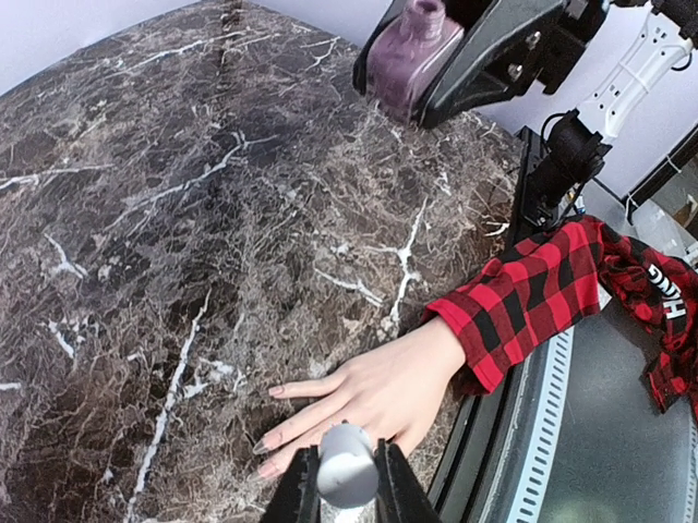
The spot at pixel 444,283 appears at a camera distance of 382 mm.
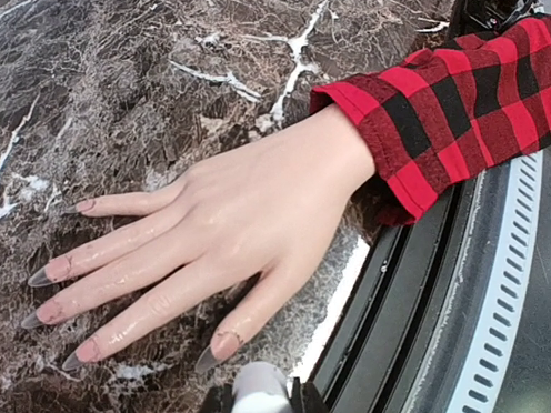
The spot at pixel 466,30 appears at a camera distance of 346 mm.
